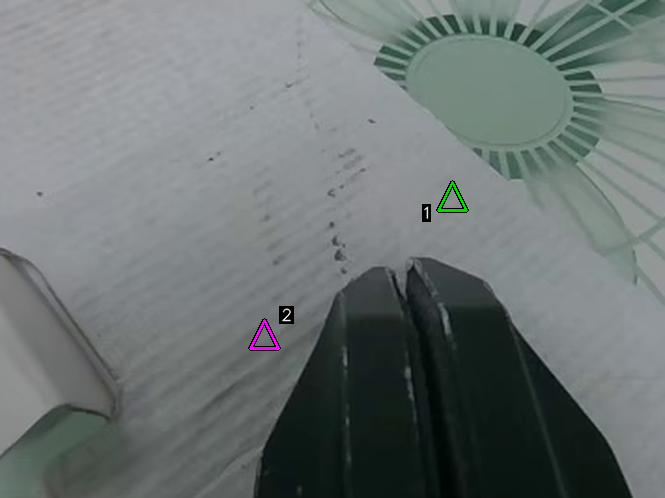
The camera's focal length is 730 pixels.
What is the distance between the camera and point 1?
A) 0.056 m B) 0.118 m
B) 0.118 m

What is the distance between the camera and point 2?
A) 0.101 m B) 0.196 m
A) 0.101 m

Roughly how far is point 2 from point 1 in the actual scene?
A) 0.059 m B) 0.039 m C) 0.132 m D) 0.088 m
B) 0.039 m

